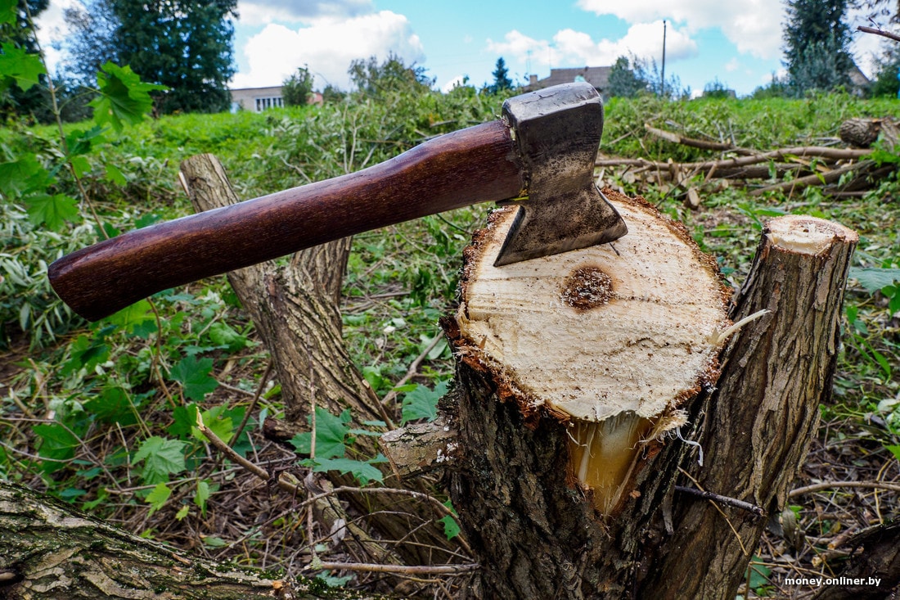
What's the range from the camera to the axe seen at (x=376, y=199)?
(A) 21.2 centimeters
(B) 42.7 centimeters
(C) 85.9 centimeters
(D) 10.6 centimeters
(B)
